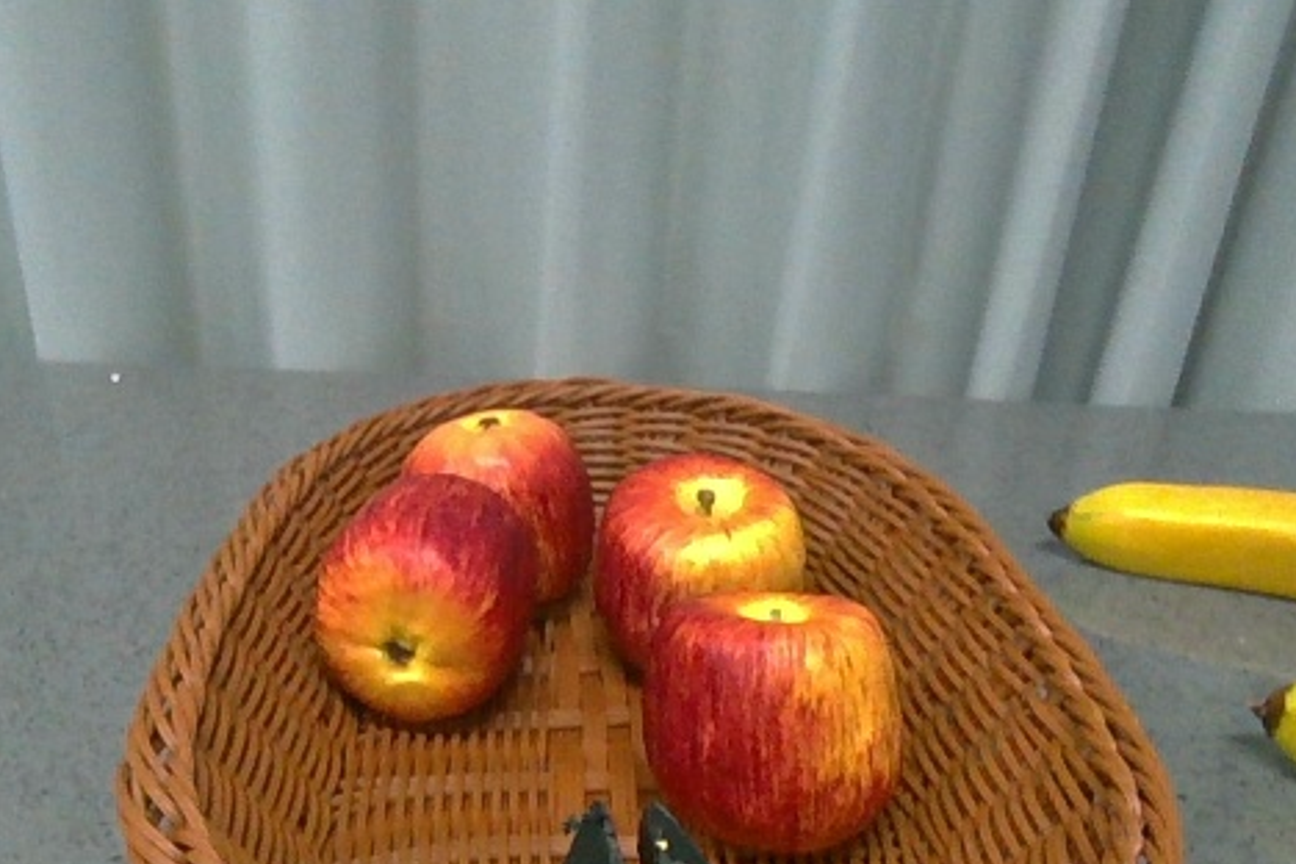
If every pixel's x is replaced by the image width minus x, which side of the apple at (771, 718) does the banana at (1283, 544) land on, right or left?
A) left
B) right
A) left
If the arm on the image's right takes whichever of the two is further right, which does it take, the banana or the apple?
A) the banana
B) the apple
A) the banana
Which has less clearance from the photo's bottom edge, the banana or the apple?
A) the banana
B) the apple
B) the apple
